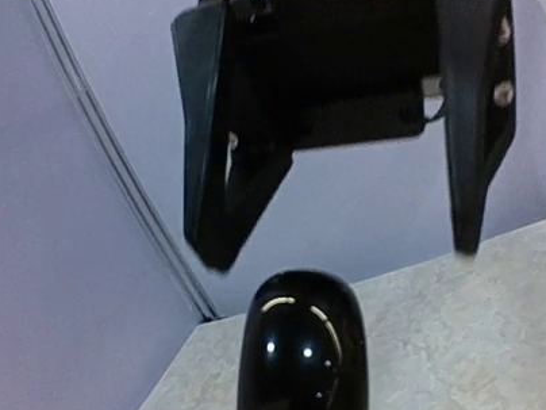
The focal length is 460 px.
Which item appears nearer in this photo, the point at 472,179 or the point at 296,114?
the point at 472,179

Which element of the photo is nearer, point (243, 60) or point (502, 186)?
point (243, 60)

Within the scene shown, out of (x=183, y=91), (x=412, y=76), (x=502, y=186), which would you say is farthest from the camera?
(x=502, y=186)

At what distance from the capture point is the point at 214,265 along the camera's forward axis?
4.25 inches

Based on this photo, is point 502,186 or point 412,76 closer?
point 412,76

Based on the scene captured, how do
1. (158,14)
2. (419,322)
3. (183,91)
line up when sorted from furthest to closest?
(158,14) → (419,322) → (183,91)

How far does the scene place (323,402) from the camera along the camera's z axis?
0.200 feet

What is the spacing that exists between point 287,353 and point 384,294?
25.56 inches

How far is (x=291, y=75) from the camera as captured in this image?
152 mm

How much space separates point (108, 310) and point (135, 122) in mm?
357

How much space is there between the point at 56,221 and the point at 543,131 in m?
0.81

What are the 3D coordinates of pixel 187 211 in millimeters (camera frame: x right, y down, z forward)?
(-20, 2, 106)

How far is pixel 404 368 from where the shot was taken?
1.661 ft

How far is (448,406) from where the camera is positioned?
417 millimetres

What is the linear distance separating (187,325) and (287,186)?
0.36 m

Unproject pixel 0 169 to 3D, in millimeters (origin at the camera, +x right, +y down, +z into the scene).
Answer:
(-436, -55, 649)

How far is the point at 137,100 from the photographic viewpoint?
836mm

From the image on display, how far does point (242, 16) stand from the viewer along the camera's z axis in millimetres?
140

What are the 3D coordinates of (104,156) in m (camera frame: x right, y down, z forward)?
(-0.337, -0.096, 0.876)

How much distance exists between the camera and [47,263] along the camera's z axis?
0.68m

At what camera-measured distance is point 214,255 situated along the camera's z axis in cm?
10.8

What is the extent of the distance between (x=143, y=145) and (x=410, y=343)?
0.61 meters
